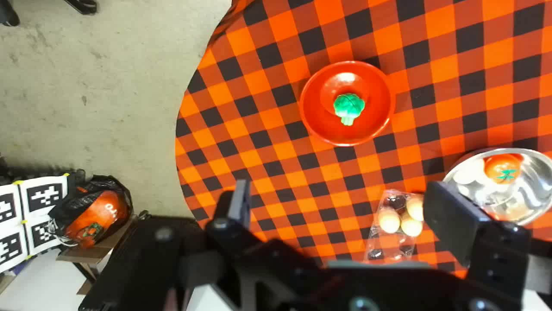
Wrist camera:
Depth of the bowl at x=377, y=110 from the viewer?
580 millimeters from the camera.

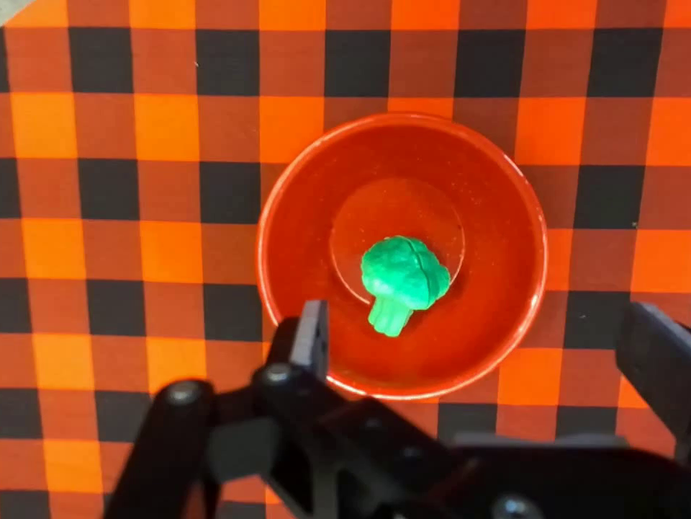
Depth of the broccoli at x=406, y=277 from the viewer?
296 millimeters from the camera.

